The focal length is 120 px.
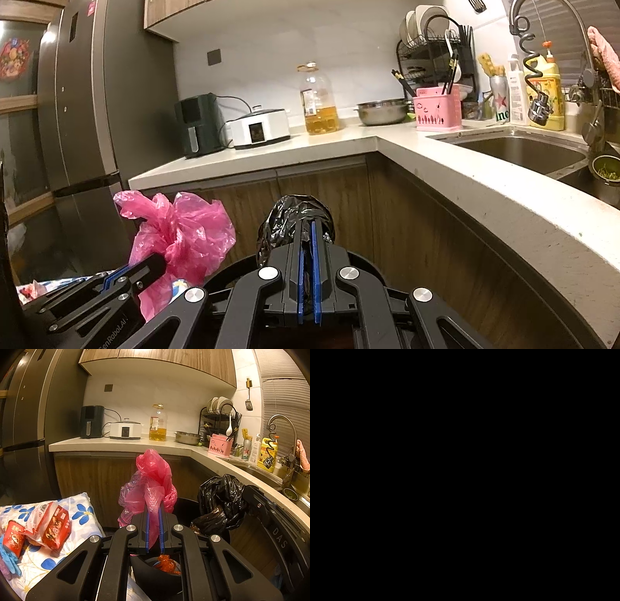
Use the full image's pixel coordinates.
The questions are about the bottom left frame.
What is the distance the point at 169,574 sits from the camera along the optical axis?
122 millimetres

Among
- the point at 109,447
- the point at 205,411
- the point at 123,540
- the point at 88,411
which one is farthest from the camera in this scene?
the point at 205,411

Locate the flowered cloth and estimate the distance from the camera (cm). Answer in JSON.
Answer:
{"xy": [83, 523], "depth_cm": 28.0}

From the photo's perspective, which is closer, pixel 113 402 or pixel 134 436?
pixel 134 436

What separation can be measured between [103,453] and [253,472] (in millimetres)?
999

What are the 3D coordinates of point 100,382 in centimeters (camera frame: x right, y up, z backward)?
(-57.2, 100.1, -89.4)

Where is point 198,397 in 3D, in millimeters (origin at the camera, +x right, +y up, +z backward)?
(510, 900, -1098)

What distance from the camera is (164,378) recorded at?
0.98 m

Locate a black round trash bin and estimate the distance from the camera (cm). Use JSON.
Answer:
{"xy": [186, 504], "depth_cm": 32.0}

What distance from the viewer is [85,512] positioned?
0.33 m

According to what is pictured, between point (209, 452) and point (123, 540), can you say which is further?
point (209, 452)

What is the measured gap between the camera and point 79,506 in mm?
344

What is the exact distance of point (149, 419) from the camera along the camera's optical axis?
1.14 meters

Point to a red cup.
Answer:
(13, 537)

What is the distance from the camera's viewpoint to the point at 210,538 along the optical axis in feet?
0.21

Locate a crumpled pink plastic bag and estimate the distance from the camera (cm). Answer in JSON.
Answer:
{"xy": [153, 483], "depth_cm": 12.7}

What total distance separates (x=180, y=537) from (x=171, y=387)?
1396mm

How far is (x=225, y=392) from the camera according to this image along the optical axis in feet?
3.09

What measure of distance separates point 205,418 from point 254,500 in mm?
1357

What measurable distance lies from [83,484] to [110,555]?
826 millimetres

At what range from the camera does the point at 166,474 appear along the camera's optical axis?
0.13 metres
